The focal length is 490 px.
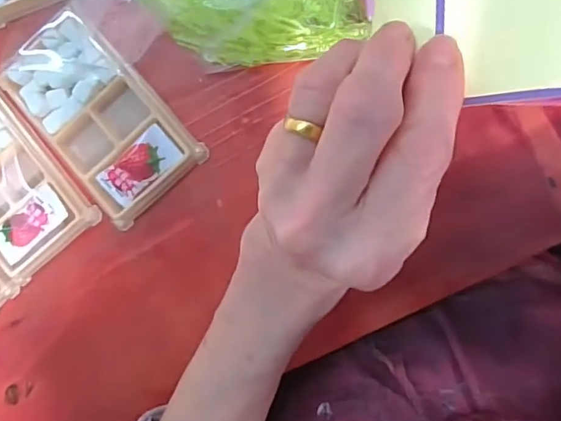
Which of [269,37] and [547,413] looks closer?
[269,37]

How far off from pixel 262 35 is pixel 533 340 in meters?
0.272

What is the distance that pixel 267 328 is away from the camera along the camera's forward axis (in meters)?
0.231

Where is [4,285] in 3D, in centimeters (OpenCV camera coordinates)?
(-19.3, 5.1, 33.5)

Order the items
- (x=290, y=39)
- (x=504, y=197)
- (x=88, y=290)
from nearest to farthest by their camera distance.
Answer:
(x=290, y=39), (x=504, y=197), (x=88, y=290)

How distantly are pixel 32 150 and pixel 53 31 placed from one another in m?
0.080

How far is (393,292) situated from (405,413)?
0.077 metres

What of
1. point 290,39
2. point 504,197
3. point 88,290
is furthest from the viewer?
point 88,290

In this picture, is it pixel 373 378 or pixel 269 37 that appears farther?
pixel 373 378

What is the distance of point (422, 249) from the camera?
1.037 feet

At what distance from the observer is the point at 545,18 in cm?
15.0

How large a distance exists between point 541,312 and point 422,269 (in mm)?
117

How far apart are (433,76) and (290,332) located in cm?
13.3

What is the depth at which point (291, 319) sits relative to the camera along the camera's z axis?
0.229 meters

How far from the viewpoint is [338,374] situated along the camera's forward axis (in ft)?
1.198

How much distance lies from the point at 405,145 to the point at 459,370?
242 mm

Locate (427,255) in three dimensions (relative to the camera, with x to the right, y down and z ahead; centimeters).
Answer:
(8.9, 2.5, 31.6)

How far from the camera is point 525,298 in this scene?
378 millimetres

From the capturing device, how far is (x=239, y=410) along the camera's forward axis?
0.839 feet

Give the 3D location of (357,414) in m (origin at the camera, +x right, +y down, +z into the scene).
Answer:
(0.048, 0.129, 0.348)

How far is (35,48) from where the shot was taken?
0.981 feet

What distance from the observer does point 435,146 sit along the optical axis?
145mm

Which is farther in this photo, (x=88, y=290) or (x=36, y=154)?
(x=88, y=290)
